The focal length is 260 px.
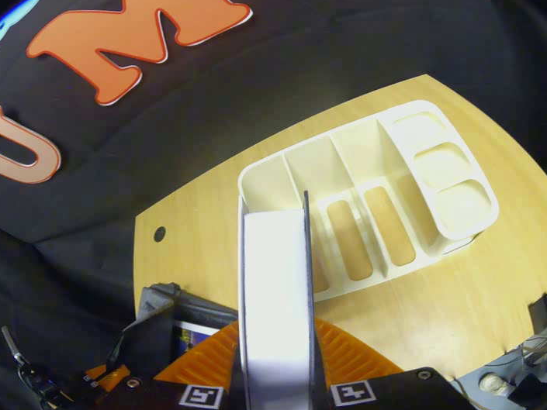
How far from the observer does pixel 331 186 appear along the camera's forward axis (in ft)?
1.57

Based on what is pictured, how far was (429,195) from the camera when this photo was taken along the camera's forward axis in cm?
28.2

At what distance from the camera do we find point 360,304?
39.0cm

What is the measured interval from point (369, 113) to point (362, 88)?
9.5 cm

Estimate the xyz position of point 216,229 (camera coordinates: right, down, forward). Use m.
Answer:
(-0.150, 0.073, 0.638)

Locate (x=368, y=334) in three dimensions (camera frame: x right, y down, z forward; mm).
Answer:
(166, 251, 355)

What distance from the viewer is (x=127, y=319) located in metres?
0.80

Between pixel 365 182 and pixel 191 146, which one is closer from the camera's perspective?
pixel 365 182

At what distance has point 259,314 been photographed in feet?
0.35

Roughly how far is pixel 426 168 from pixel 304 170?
205 mm

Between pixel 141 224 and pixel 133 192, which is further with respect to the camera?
pixel 141 224

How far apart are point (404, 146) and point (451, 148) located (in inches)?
2.96

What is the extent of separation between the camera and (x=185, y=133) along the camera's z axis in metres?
0.59

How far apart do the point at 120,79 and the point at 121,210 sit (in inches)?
22.20

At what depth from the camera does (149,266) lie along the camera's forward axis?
0.70 metres

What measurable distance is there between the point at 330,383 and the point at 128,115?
617 mm

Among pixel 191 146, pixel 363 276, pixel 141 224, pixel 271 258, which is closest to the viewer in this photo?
pixel 271 258

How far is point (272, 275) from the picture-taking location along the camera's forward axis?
0.11 m

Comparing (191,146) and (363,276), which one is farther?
(191,146)

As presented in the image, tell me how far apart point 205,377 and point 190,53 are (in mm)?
543

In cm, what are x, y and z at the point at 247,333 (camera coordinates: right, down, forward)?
(-1.2, 6.9, 10.4)

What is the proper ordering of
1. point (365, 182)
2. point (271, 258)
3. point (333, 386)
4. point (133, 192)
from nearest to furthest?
point (333, 386) < point (271, 258) < point (365, 182) < point (133, 192)

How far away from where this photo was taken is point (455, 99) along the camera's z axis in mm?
480
